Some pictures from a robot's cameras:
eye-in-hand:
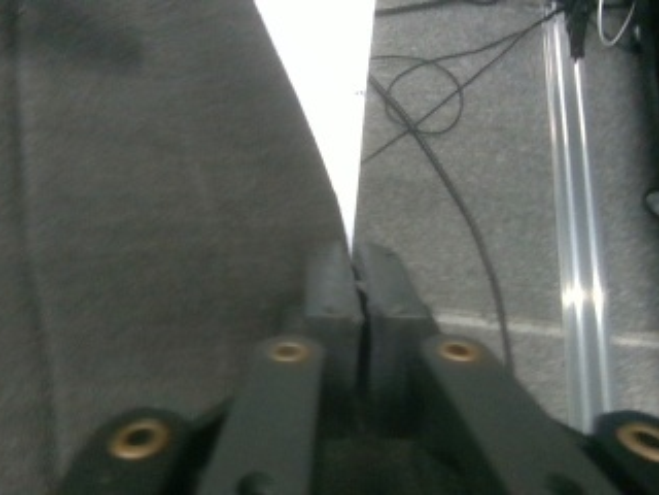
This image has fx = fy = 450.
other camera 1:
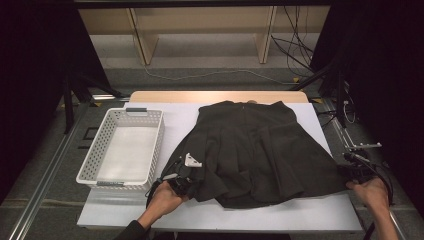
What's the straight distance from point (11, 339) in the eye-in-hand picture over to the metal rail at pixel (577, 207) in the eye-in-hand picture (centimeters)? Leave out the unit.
103.8
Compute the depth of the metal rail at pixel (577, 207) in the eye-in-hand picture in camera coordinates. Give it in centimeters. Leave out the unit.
95.0
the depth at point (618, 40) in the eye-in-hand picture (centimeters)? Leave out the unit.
107.0
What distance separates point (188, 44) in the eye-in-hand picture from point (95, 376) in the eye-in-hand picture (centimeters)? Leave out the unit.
9.7
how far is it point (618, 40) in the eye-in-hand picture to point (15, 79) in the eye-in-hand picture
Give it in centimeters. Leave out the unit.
129.3
